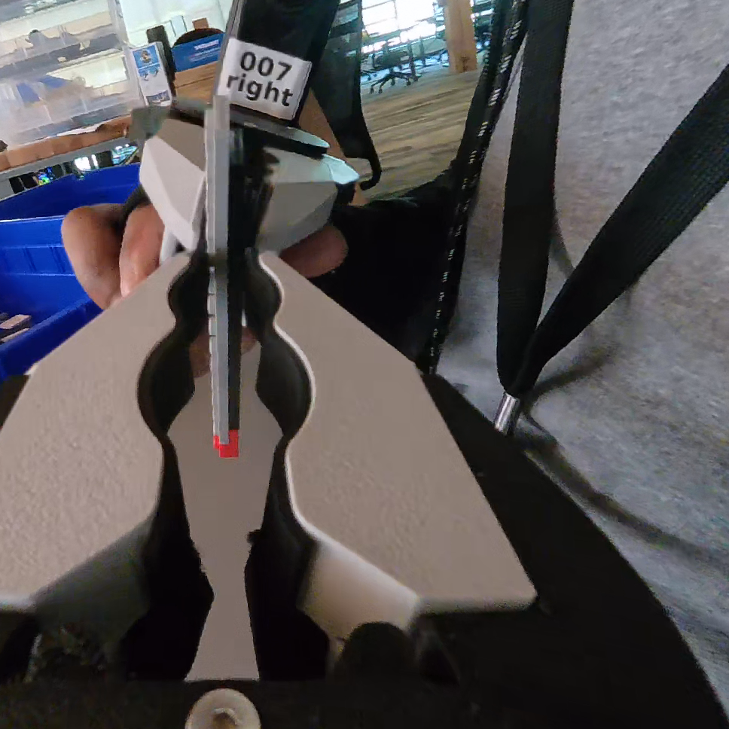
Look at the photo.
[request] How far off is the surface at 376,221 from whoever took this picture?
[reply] 12.9 inches.
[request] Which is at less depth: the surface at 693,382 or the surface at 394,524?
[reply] The surface at 394,524.
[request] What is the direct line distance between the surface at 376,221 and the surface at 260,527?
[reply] 6.6 inches.
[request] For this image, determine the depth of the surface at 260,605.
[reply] 9.1 inches.
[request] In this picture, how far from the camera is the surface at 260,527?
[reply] 10.6 inches.
